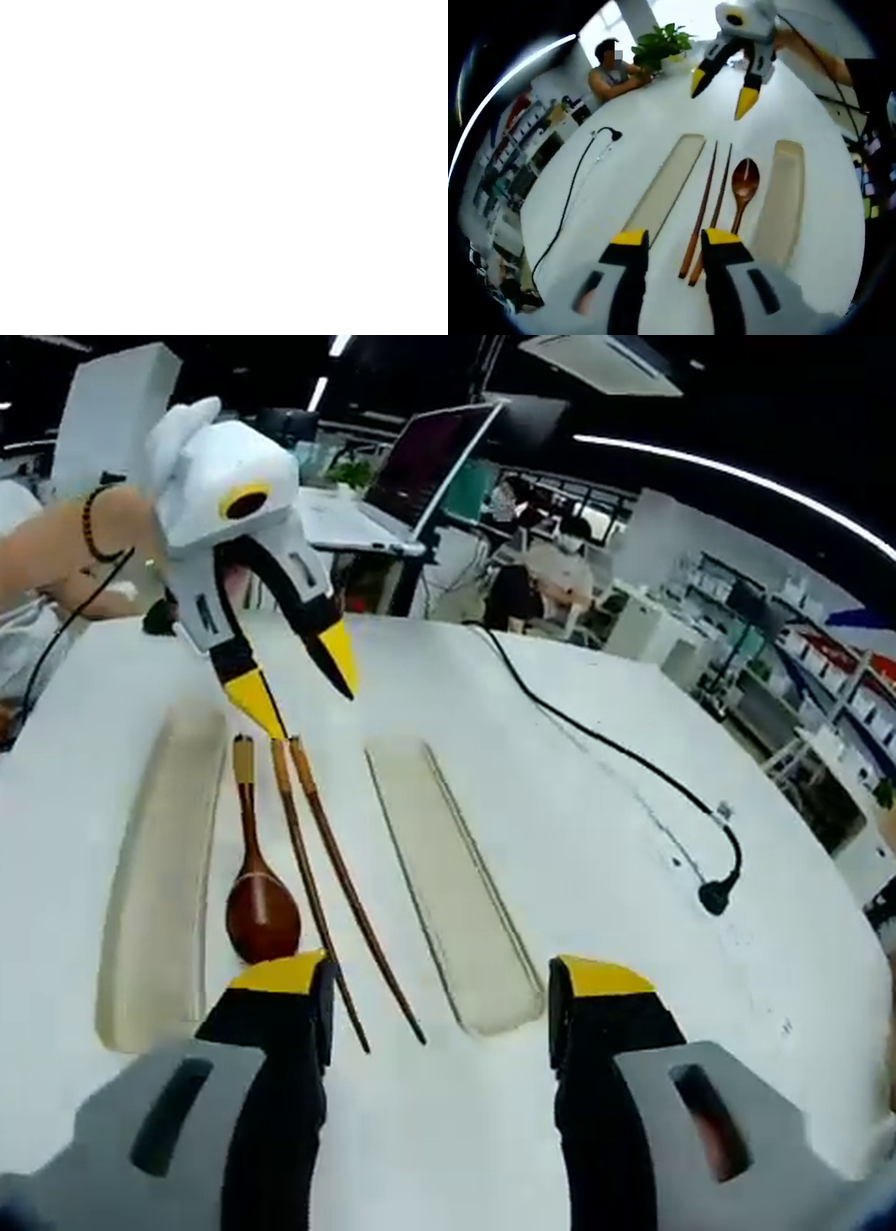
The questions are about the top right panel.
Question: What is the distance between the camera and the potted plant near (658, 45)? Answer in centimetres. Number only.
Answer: 62.0

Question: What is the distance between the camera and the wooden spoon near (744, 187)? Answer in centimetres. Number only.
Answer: 17.4

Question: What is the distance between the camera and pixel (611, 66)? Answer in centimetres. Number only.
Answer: 87.9

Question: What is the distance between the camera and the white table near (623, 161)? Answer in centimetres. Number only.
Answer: 32.5

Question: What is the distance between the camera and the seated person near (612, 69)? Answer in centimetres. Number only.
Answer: 90.7

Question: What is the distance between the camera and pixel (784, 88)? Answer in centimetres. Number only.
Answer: 33.1

